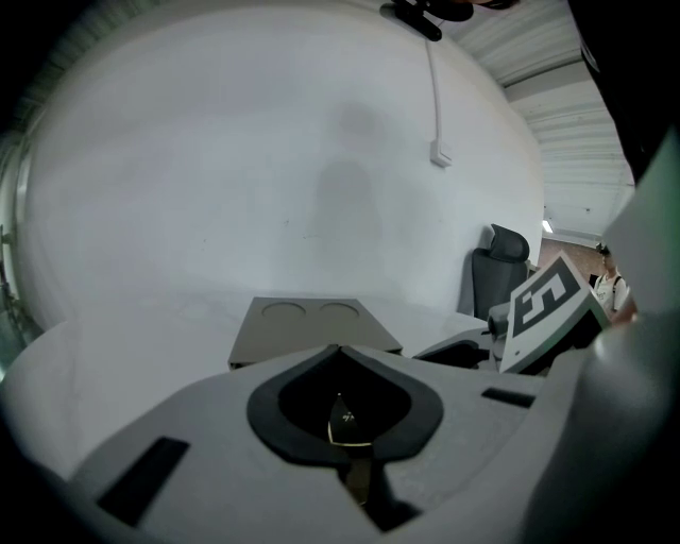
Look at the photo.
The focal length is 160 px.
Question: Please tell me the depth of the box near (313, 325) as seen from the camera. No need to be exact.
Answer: 10in

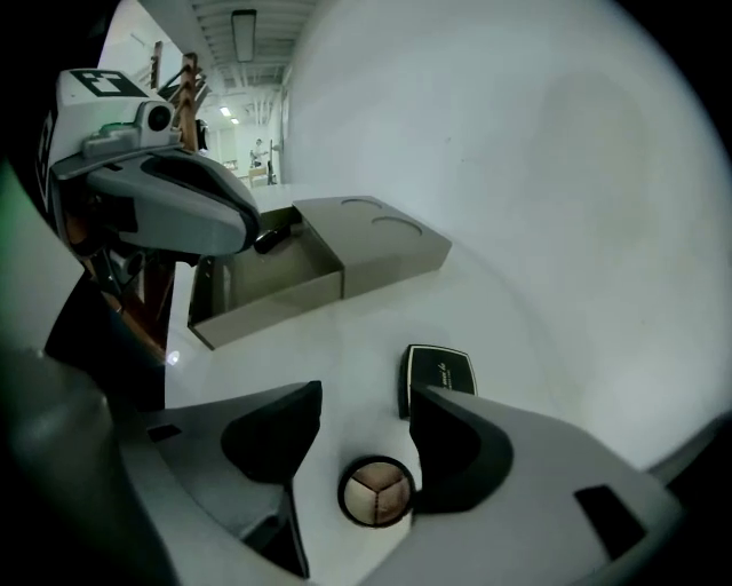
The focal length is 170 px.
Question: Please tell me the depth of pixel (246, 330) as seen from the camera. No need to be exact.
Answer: 6in

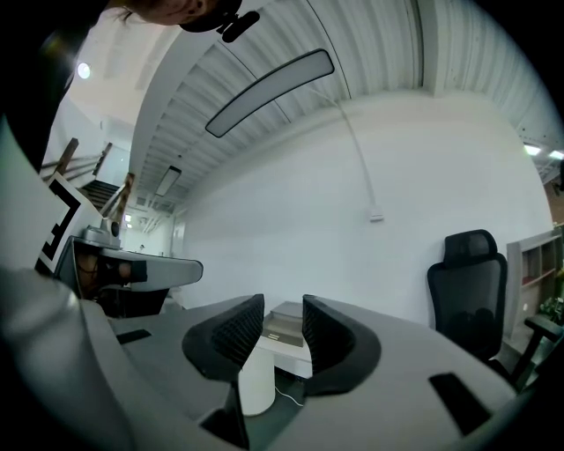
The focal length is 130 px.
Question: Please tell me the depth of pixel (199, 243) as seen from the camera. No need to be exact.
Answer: 71in

